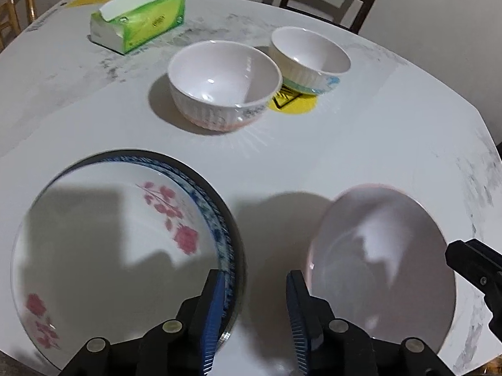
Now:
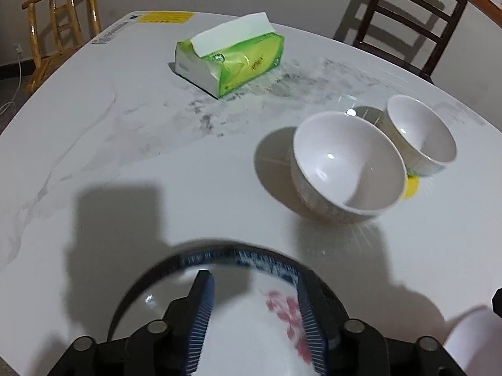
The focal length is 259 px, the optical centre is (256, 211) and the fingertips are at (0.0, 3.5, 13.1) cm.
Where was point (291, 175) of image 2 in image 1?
[170, 94]
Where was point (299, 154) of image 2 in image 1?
[177, 77]
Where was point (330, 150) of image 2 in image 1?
[210, 74]
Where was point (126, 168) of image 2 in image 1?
[45, 119]
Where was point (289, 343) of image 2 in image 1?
[169, 235]
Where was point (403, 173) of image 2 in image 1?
[278, 75]
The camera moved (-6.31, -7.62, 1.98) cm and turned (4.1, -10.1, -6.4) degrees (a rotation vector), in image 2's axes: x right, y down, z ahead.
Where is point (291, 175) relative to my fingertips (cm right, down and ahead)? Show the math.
Match in image 1: (170, 94)
Lens distortion: too large to triangulate
Depth by eye: about 23.5 cm
Right of the camera = (x - centre x) * depth / focal length = (291 - 256) * 23.5 / 259 = 3.2 cm
Down from the camera = (y - centre y) * depth / focal length = (175 - 211) * 23.5 / 259 = -3.3 cm
Offset = (right, down, depth) - fingertips = (3.2, -3.3, 23.5) - (0.0, 3.5, 13.1) = (3.2, -6.8, 10.4) cm
Is that point where the fingertips would close? no
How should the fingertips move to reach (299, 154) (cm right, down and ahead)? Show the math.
Match in image 1: (177, 77)
Lens distortion: too large to triangulate
Depth by eye: about 23.7 cm
Right of the camera: about 4.1 cm
Down from the camera: about -5.4 cm
Offset = (right, down, depth) - fingertips = (4.1, -5.4, 23.7) - (0.0, 3.5, 13.1) = (4.1, -8.9, 10.6) cm
Is that point where the fingertips would close? no
